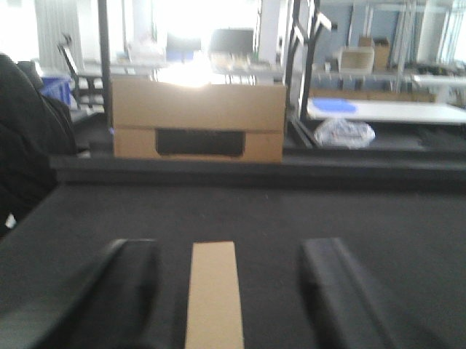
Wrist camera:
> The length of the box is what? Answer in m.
0.456
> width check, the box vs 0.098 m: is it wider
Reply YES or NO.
YES
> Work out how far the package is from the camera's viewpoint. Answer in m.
0.391
